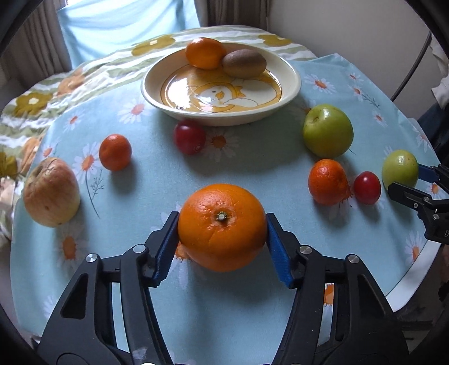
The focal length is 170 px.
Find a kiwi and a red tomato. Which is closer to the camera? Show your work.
Kiwi: at (242, 63), depth ≈ 19.2 cm
Red tomato: at (189, 136), depth ≈ 14.5 cm
Comparison: 14.5 < 19.2
Closer: red tomato
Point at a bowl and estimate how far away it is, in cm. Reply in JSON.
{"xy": [180, 89], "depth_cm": 20.7}
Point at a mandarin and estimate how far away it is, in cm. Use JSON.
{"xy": [222, 225], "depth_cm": 8.9}
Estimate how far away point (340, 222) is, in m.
0.13
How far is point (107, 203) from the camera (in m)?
0.14
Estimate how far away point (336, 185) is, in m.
0.11
